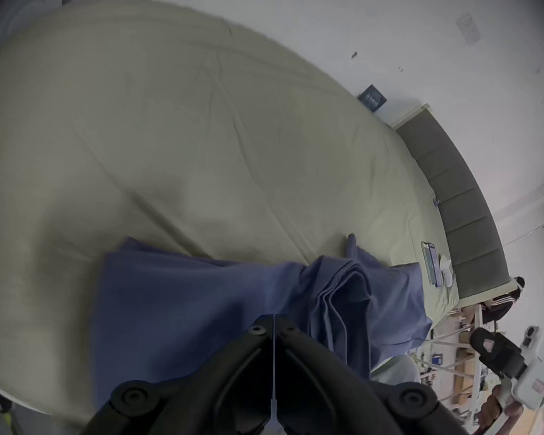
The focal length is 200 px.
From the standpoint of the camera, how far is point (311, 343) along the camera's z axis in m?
0.071

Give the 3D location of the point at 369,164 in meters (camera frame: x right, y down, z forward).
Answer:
(0.222, -0.123, 0.409)

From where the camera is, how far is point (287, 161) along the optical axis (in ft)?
0.779

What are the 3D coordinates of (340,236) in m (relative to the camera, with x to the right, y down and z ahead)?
(0.089, 0.023, 0.247)

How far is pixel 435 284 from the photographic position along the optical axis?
0.489 meters

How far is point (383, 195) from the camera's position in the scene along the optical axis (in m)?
0.398

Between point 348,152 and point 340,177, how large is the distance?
94mm

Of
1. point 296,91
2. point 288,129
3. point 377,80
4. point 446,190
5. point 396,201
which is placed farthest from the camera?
point 377,80

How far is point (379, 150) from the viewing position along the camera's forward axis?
51.9 cm

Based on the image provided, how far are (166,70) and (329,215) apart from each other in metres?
0.295

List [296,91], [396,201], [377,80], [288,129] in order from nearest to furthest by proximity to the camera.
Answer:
[288,129]
[296,91]
[396,201]
[377,80]

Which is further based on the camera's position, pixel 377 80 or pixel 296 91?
pixel 377 80

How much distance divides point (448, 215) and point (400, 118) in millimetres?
785

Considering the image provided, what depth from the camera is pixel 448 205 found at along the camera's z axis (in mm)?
728

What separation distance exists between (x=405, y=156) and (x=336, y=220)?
0.800 m

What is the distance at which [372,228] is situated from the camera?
0.310 m

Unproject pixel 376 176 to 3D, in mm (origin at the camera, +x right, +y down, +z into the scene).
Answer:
(237, -97, 408)

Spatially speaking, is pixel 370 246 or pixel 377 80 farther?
pixel 377 80

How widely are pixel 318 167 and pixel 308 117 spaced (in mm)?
115

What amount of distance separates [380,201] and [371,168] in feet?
0.285

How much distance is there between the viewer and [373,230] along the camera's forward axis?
31.0cm

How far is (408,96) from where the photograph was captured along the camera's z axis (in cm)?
93.2

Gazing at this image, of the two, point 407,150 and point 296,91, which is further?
point 407,150
